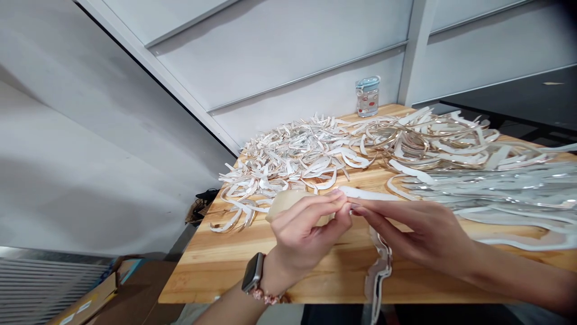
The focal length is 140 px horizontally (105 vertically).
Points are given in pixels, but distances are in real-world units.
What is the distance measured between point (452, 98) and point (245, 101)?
86.8cm

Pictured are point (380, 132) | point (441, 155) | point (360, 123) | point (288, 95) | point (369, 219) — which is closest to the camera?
point (369, 219)

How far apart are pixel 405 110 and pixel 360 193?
2.067ft

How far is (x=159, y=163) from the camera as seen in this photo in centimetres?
114.4

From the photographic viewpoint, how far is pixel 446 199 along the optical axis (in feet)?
0.777

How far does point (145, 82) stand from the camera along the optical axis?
911 mm

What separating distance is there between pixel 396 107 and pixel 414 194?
0.605 m

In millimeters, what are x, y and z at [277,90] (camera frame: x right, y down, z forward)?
(-55, -439, 645)

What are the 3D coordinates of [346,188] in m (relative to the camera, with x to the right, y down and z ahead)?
(0.086, 0.052, 0.214)

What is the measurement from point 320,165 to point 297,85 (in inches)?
20.03

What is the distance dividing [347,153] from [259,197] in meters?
0.306

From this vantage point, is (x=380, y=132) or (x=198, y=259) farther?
(x=380, y=132)

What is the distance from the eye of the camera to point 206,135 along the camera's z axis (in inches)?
46.25

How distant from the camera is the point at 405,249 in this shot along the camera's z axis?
0.124 meters

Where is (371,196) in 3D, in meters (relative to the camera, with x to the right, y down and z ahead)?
(0.125, 0.068, 0.217)

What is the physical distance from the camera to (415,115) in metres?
0.338

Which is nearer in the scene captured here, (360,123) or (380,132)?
(380,132)

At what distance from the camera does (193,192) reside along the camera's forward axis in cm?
132.8

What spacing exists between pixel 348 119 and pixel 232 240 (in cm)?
72.6

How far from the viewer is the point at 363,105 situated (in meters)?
0.591

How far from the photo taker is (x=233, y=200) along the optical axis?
0.392m

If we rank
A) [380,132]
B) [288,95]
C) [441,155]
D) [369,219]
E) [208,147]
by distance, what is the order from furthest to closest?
[208,147] > [288,95] > [380,132] > [441,155] > [369,219]
